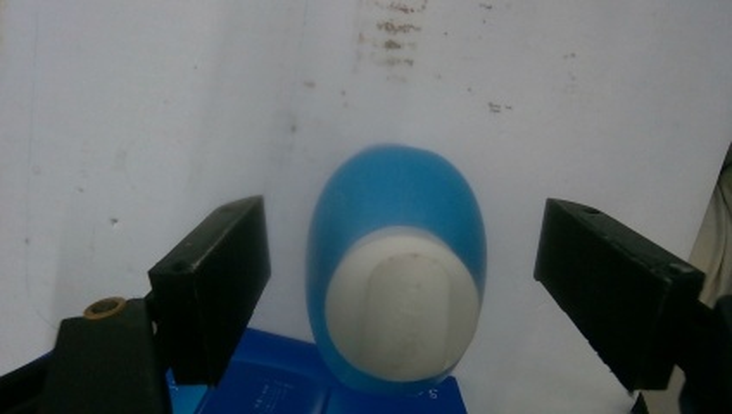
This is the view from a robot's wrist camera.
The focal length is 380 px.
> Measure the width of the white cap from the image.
33 mm
